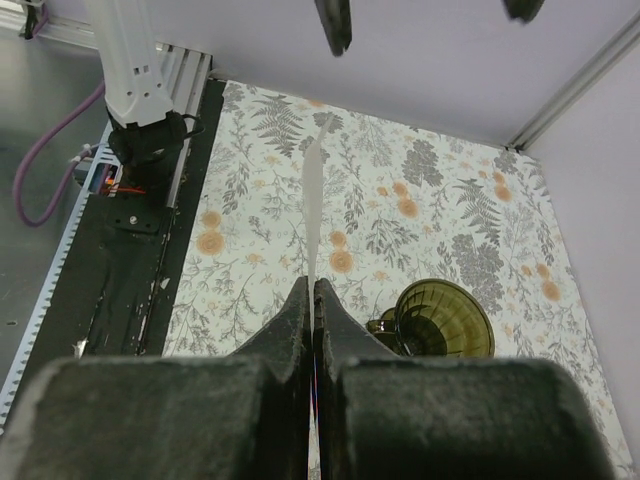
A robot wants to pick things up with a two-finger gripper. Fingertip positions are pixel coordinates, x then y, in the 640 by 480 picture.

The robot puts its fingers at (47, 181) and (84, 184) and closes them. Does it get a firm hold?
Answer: Yes

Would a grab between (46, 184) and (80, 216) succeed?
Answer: Yes

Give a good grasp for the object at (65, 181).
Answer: [[47, 190], [81, 198]]

